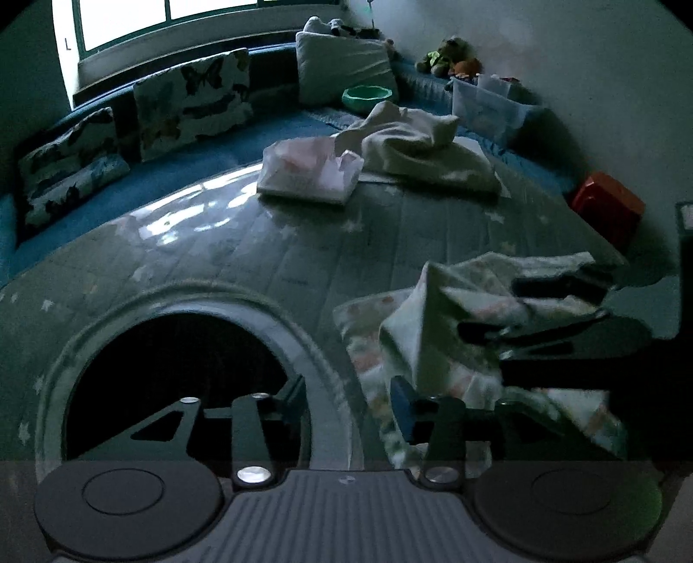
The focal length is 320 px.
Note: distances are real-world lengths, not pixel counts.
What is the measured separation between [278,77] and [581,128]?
5.158ft

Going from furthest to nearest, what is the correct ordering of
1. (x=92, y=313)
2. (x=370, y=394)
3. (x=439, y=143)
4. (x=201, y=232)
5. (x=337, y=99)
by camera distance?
(x=337, y=99)
(x=439, y=143)
(x=201, y=232)
(x=92, y=313)
(x=370, y=394)

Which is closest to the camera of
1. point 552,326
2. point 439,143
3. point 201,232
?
point 552,326

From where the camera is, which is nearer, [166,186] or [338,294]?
[338,294]

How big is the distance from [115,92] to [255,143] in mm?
908

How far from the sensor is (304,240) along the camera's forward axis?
34.2 centimetres

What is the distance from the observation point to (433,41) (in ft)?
4.667

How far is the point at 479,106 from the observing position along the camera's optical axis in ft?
3.973

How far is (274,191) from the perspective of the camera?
1.248ft

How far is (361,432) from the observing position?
0.216 m

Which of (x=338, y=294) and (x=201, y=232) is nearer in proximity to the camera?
(x=338, y=294)

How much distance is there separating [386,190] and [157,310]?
1.032ft

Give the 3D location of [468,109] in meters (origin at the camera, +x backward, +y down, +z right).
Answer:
(-1.274, -0.943, 0.578)

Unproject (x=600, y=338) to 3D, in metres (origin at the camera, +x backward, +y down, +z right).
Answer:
(-0.126, 0.017, 0.127)

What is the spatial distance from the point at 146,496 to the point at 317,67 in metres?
1.878

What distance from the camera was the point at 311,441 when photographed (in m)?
0.213

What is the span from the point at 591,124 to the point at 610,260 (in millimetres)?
1223

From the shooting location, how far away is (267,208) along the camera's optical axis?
38.0 cm

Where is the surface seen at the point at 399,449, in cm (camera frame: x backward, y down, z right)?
(-20.1, 9.8, 3.4)

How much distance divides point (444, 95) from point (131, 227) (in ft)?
5.439

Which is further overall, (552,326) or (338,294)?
(338,294)

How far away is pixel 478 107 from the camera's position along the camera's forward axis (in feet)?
3.993

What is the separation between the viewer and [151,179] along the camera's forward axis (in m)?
1.070
